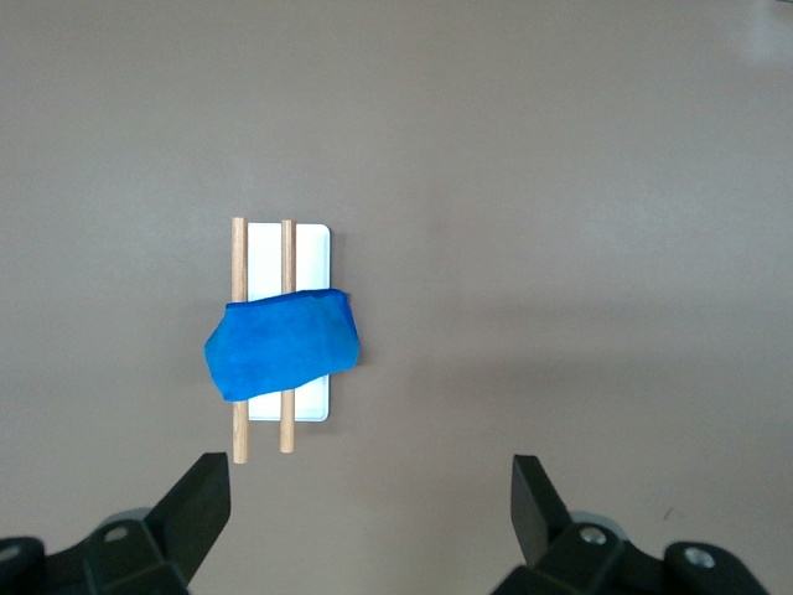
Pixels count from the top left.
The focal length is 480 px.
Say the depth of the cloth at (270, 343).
468 mm.
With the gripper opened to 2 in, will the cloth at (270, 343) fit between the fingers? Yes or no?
No.
